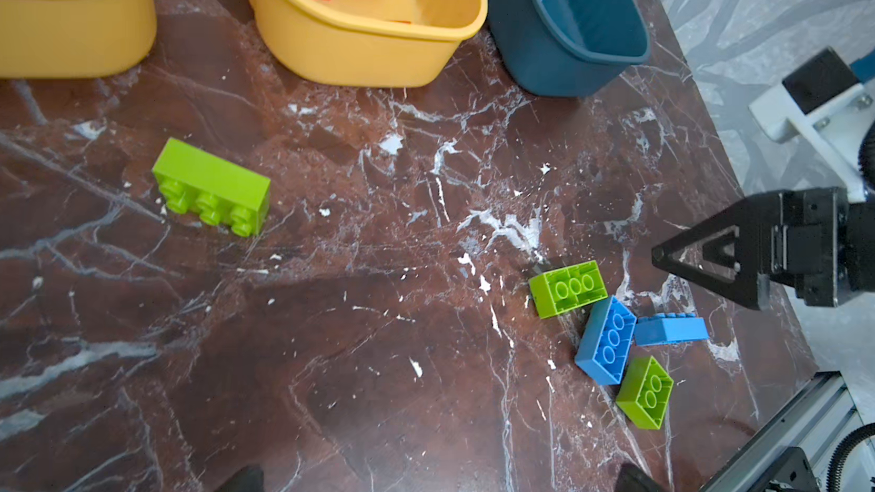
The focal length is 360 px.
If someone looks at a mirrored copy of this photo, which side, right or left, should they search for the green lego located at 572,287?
Left.
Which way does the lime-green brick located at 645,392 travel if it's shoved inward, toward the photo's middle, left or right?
Left.
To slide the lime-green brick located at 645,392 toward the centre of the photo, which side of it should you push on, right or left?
Right.
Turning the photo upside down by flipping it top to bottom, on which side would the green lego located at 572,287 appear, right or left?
Right.
